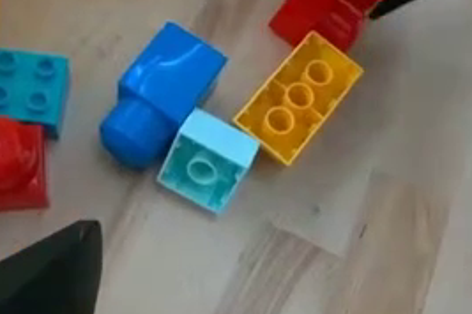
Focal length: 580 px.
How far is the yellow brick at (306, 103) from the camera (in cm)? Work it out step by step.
True size ≈ 3.2 cm
Opposite edges: (273, 74), (324, 119)
Size in the image = sqrt((324 - 273)^2 + (119 - 74)^2) = 68 px
Distance from the camera = focal length * true size / size in the image = 580 * 3.2 / 68 = 27.3 cm
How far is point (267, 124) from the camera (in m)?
0.253
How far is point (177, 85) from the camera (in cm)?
24.0
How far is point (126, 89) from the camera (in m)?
0.236
